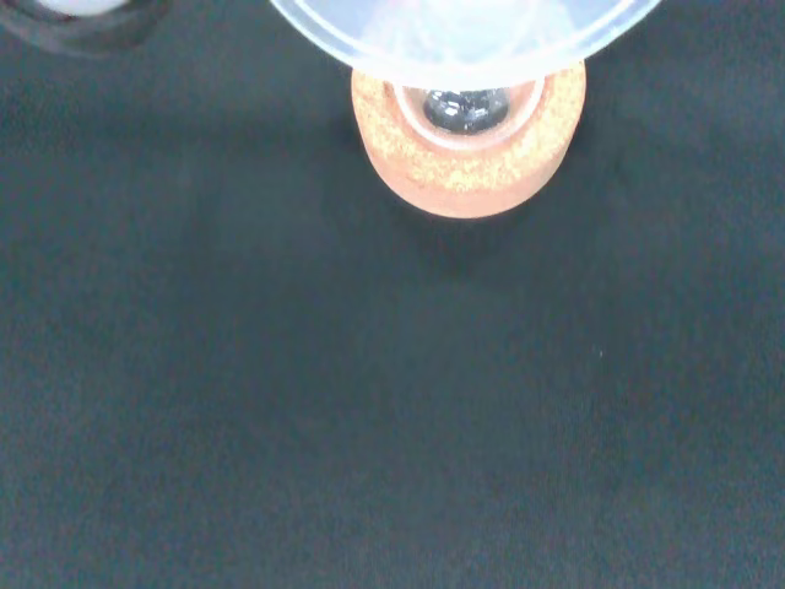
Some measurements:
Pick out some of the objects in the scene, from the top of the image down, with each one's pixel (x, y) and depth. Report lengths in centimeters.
black round object: [469, 112], 24.6 cm
round cork ring: [433, 178], 24.8 cm

